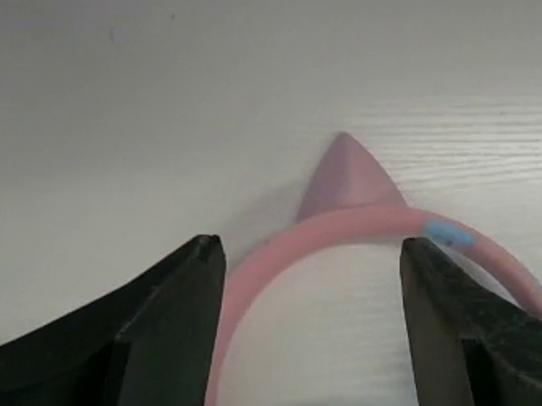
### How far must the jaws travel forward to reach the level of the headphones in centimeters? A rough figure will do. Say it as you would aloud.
Ten centimetres.

